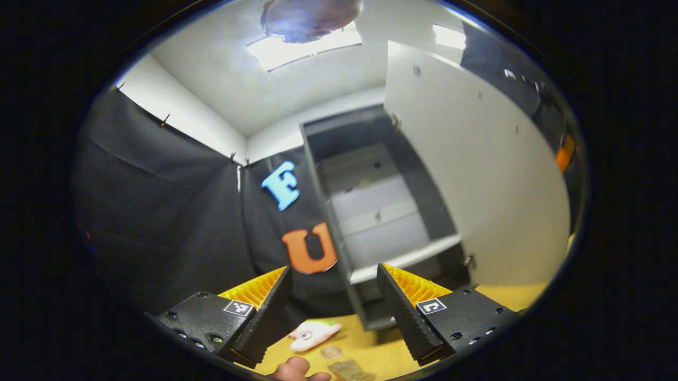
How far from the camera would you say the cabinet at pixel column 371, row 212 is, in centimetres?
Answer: The depth is 64.8cm.
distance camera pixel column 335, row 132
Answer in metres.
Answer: I'd say 0.594m.
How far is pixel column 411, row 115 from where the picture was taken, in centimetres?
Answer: Close to 41.6cm.
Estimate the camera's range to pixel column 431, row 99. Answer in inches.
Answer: About 11.5in from the camera.
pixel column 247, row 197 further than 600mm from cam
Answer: Yes
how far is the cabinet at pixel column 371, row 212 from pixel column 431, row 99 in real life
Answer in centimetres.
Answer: roughly 49.5cm
